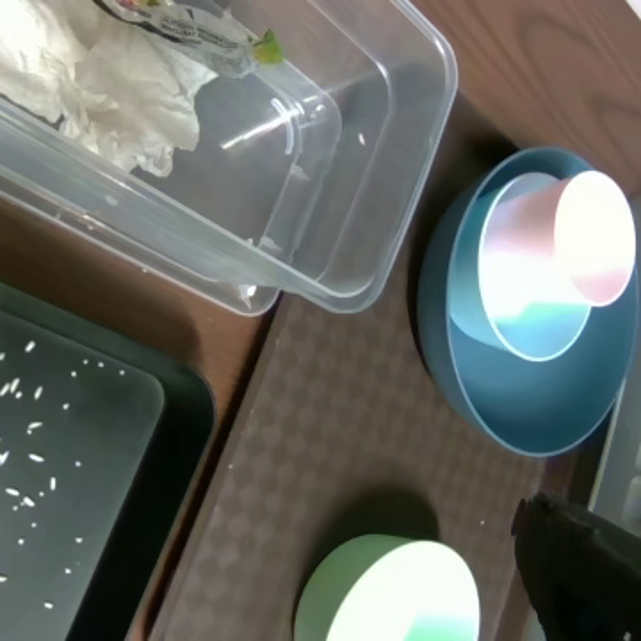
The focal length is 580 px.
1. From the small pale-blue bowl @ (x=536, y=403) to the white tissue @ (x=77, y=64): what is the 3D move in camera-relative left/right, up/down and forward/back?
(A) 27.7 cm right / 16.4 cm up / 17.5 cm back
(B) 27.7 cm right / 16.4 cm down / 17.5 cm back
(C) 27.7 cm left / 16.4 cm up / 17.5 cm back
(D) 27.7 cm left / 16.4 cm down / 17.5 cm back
(C) 27.7 cm left / 16.4 cm up / 17.5 cm back
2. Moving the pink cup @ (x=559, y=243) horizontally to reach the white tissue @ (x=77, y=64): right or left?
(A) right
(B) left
(B) left
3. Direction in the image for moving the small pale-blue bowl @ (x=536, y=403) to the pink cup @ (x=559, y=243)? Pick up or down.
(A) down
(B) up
(B) up
